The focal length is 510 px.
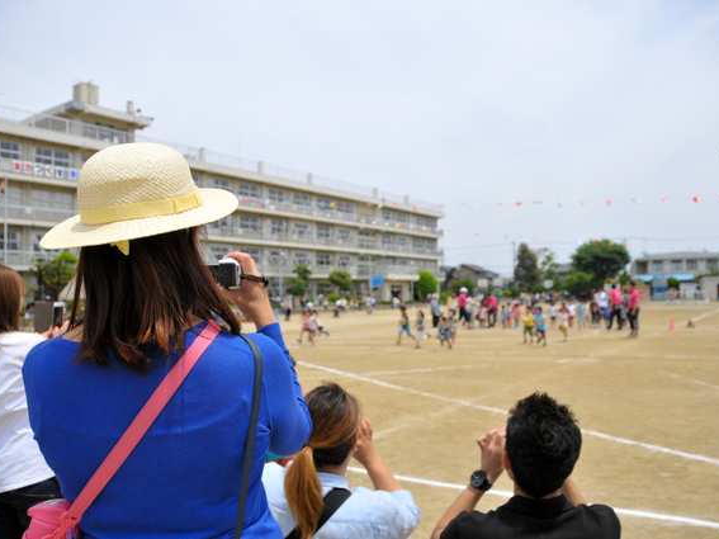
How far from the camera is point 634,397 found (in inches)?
310

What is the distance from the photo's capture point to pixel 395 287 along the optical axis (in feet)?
219

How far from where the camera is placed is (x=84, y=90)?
4120 cm

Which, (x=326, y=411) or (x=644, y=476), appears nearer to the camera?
(x=326, y=411)

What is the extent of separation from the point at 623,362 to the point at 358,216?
52.3 meters

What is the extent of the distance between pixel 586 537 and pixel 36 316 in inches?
148

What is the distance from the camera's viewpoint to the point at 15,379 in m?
2.48

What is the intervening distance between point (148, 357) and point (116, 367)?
0.27ft

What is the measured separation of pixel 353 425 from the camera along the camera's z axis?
2.21 m

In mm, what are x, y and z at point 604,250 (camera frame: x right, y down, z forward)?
(29297, -2273, 60387)

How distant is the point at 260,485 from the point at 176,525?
0.77 ft

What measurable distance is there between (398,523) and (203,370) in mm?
1277

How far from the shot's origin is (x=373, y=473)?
2.33 metres

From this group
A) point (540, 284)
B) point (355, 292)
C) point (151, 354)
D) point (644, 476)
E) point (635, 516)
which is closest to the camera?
point (151, 354)

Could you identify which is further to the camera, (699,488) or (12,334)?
(699,488)

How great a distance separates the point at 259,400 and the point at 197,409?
15cm

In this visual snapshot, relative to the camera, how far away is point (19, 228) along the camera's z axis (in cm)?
3668

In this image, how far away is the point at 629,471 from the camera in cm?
486

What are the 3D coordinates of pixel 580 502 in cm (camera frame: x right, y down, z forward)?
(91, 96, 208)

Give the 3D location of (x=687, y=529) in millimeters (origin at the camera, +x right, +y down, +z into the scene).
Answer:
(2417, 1913, 3699)

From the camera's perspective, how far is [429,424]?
681 cm

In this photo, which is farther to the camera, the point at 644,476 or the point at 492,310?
the point at 492,310

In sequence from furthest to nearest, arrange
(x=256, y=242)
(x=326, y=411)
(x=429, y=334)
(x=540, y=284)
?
(x=540, y=284) → (x=256, y=242) → (x=429, y=334) → (x=326, y=411)
